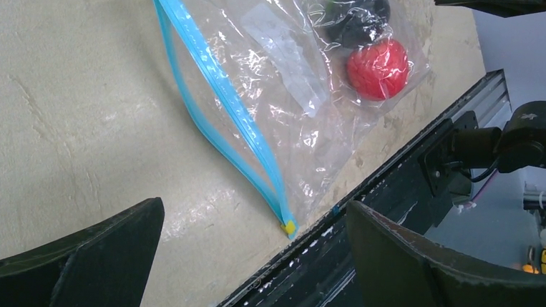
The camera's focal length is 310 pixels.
<question>Moving the bag at pixel (x=305, y=81) horizontally to reach the teal zip strip: right or left?</question>
<answer>left</answer>
<question>Tell me whether the teal zip strip is left or right of the smooth red round fruit at pixel (x=377, y=64) in the image.</question>
<answer>left</answer>
<question>Is the smooth red round fruit at pixel (x=377, y=64) too wide to fit in a gripper that opens to 30 mm?</question>
<answer>yep</answer>
<question>Imagine the robot picked up the bag at pixel (x=305, y=81) and placed it at the teal zip strip. Would it have moved the object closer to the camera or farther from the camera?</question>
<answer>closer</answer>
<question>Answer farther or closer: relative to the camera, which way must the teal zip strip move to reach the smooth red round fruit at pixel (x=377, y=64)?</question>
<answer>farther</answer>
